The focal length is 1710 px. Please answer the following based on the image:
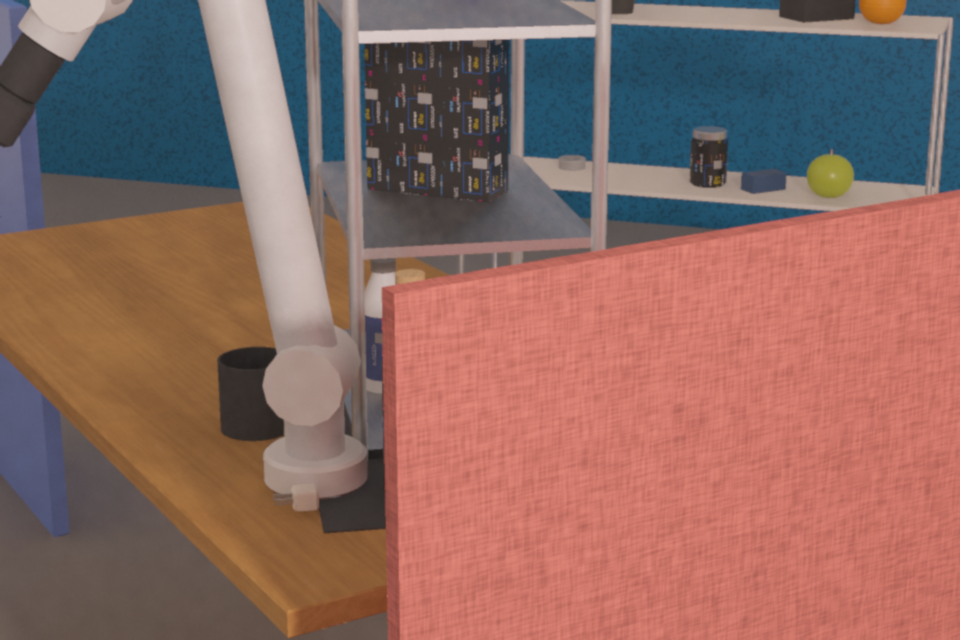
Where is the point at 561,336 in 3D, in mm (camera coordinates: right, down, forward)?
(62, 13, 1300)

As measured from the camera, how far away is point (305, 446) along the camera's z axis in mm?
1748

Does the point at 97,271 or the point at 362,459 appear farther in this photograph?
the point at 97,271

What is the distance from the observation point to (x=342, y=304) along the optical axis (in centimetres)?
238.4

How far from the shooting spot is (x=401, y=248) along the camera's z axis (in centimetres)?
178.1

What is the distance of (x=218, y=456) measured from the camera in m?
1.86

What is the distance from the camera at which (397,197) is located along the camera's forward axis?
198.4 cm

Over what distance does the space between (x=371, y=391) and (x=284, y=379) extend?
1.007 feet

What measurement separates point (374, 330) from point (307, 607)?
1.699ft

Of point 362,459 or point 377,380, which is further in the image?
point 377,380

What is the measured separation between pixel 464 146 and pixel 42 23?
1.629 ft

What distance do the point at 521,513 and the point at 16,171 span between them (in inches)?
76.04

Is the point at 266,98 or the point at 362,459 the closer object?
the point at 266,98

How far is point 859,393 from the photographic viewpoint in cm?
148.5

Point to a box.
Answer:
(438, 118)

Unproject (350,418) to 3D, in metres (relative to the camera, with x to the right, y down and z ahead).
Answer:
(-0.146, 0.111, 1.931)

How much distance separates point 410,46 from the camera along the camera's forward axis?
6.381 feet

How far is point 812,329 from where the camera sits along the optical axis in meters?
1.44
